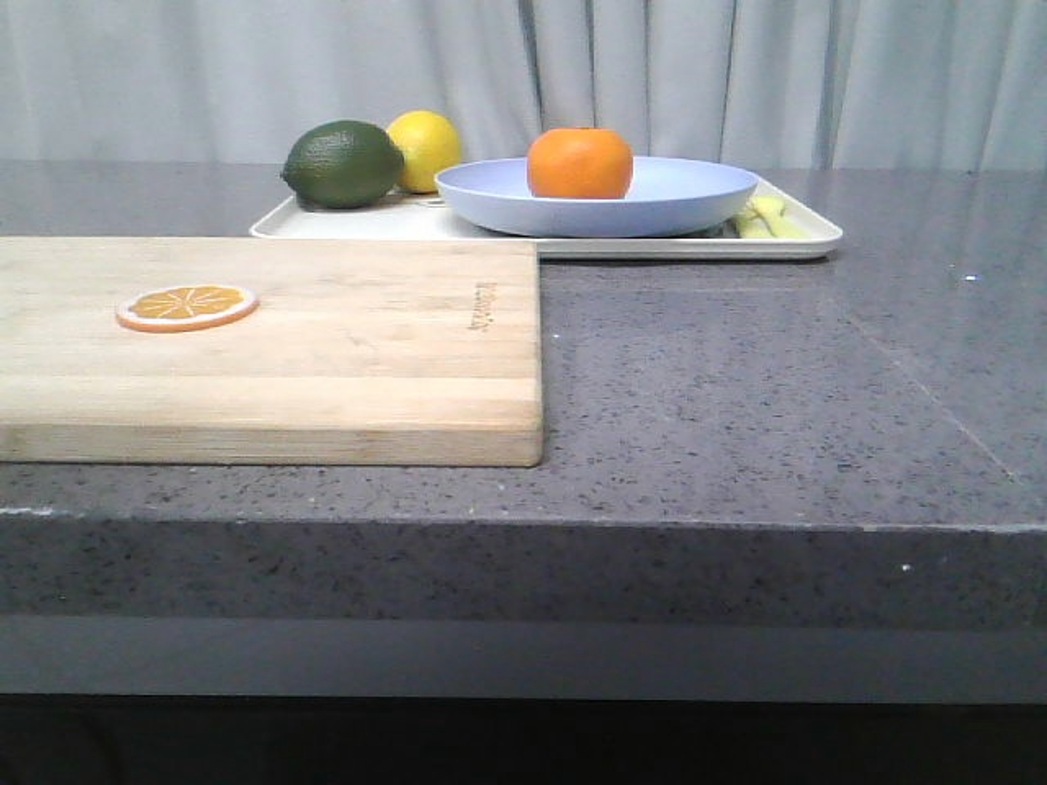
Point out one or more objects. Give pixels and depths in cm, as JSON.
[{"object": "green lime", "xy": [350, 162], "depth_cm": 59.0}]
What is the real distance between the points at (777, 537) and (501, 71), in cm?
67.2
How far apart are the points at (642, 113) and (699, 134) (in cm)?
6.2
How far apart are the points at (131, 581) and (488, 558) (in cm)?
11.4
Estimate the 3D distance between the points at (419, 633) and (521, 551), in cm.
6.3
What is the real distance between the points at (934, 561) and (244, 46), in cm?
80.1
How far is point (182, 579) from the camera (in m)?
0.255
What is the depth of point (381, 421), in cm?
26.7
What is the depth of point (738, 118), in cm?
80.9
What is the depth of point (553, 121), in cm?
81.4
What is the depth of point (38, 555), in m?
0.252
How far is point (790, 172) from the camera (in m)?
0.839
